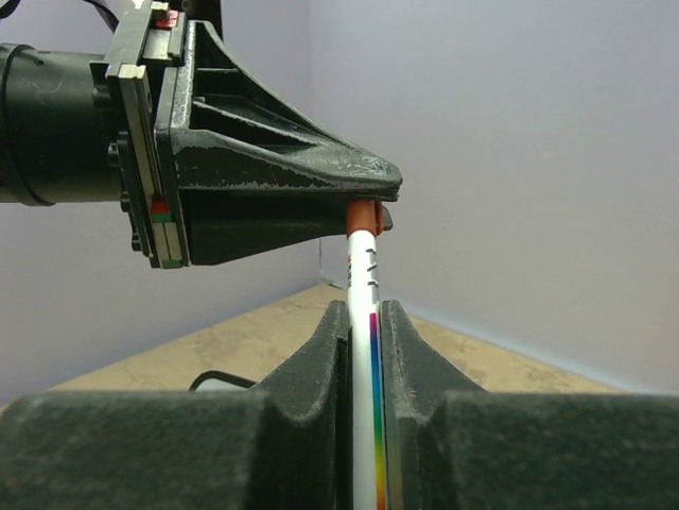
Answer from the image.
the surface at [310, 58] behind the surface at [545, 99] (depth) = 30.1 cm
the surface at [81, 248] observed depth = 68.3 cm
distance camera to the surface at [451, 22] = 66.0 cm
